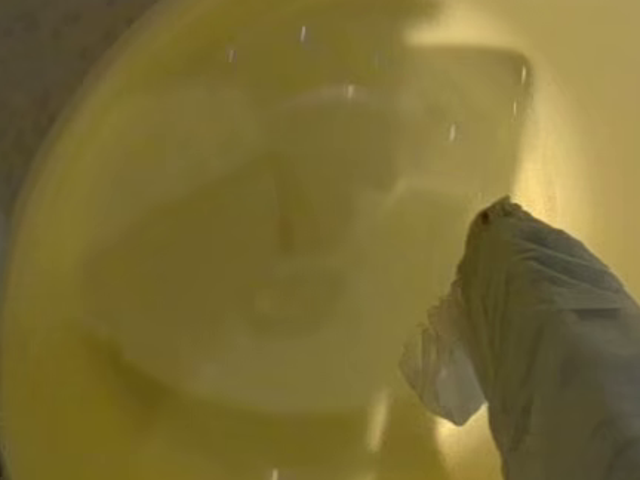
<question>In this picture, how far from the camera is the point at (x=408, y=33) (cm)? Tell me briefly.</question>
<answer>Around 16.5 centimetres.</answer>
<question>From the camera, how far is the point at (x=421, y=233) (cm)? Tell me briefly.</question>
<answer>Maybe 17.8 centimetres.</answer>
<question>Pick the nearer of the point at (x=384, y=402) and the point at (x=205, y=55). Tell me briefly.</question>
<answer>The point at (x=205, y=55) is nearer.</answer>
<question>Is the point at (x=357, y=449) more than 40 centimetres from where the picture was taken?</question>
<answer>No.</answer>
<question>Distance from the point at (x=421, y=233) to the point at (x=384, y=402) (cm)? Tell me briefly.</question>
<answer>Around 3.2 centimetres.</answer>
